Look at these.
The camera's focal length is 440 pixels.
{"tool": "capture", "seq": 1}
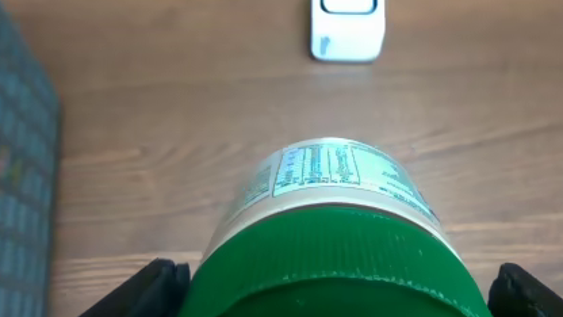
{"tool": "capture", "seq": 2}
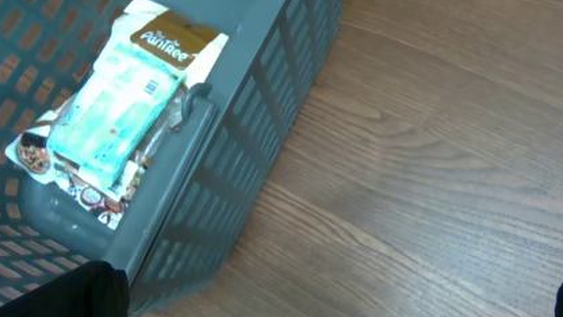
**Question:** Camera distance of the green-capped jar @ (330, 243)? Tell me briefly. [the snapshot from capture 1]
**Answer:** Roughly 80 mm.

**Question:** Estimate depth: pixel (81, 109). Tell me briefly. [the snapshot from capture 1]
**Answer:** 558 mm from the camera.

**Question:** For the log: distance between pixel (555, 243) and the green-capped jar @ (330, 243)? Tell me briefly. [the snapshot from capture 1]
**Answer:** Looks like 516 mm.

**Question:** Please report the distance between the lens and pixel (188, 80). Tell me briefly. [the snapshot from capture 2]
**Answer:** About 457 mm from the camera.

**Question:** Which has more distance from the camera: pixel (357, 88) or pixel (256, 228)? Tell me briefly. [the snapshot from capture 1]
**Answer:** Pixel (357, 88).

